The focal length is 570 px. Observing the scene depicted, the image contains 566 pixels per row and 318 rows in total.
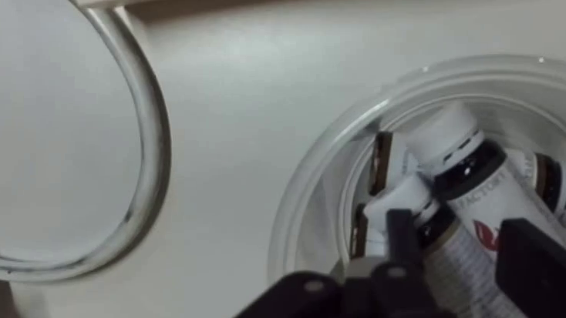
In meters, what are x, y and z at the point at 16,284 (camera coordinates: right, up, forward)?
(-0.114, -0.055, 0.261)

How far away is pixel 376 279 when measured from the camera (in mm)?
122

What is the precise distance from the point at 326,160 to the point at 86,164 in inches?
4.11

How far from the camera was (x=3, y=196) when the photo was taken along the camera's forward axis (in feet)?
0.840

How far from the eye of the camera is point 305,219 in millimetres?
205

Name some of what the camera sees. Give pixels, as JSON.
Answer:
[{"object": "clear plastic cup", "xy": [503, 66]}]

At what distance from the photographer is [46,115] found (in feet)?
0.806

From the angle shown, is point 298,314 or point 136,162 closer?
point 298,314

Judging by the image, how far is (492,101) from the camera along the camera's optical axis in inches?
7.80

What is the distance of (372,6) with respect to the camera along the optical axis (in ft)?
0.682

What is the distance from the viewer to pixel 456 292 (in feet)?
0.561

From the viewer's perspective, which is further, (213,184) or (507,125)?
(213,184)

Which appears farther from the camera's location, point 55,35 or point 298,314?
point 55,35

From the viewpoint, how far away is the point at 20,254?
25.8cm

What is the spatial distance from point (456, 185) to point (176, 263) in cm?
12.5

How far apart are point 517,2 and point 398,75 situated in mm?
49

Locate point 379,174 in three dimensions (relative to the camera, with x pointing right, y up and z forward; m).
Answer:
(0.033, -0.005, 0.194)
